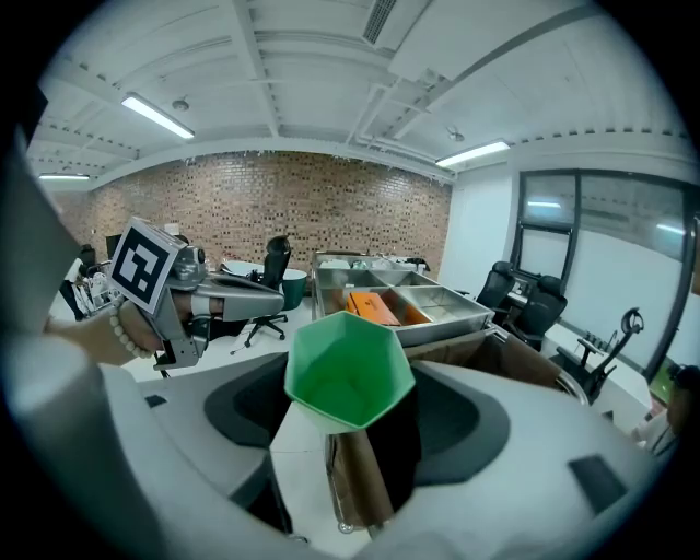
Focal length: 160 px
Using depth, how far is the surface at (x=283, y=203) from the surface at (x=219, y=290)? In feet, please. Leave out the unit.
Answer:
8.9
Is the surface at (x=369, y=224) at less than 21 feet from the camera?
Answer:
yep
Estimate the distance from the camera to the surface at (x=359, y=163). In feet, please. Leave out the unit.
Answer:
8.1
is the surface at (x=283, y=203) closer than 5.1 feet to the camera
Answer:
nope
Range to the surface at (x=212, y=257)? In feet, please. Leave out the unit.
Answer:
7.7
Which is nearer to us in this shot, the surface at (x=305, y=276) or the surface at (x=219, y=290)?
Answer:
surface at (x=219, y=290)
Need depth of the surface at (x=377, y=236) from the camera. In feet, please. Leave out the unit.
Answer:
9.5
